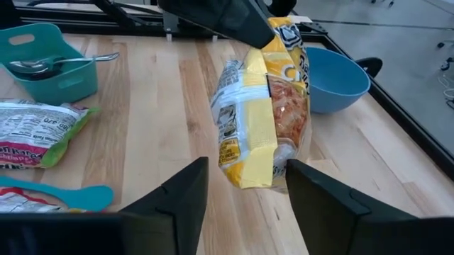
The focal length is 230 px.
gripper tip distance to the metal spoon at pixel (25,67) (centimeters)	43
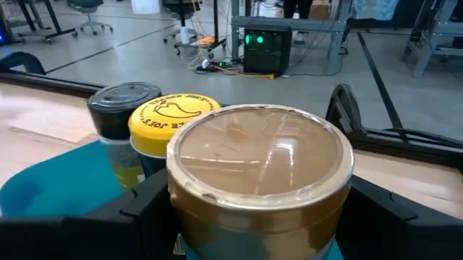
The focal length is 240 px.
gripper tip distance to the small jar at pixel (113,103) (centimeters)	9
